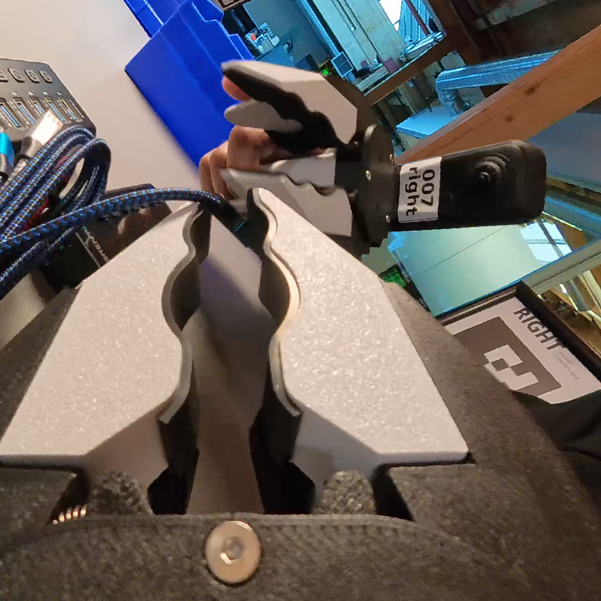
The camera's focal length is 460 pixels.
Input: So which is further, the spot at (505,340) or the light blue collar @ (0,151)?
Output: spot at (505,340)
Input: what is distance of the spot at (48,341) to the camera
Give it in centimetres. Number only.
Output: 7.8
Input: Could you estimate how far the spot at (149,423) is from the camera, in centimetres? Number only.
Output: 6.9
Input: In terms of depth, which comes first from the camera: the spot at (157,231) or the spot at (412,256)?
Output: spot at (157,231)
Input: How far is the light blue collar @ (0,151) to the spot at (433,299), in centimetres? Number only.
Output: 428.0
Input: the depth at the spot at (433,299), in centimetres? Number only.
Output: 423.6
